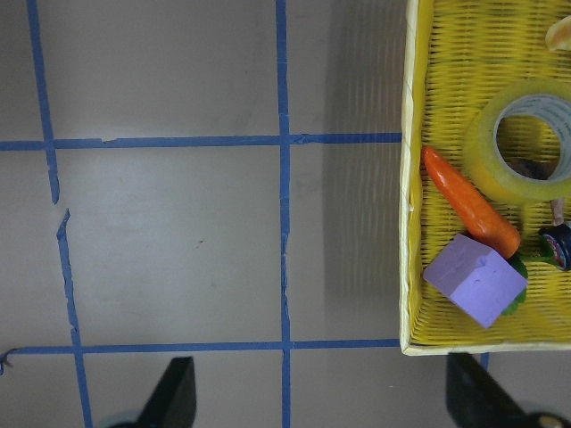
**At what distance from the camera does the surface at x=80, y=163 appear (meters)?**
0.430

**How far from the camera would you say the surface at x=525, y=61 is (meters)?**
0.404

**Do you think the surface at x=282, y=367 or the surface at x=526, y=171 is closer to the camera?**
surface at x=526, y=171

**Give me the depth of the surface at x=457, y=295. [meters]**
0.383

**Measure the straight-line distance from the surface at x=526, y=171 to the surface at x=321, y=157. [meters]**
0.200

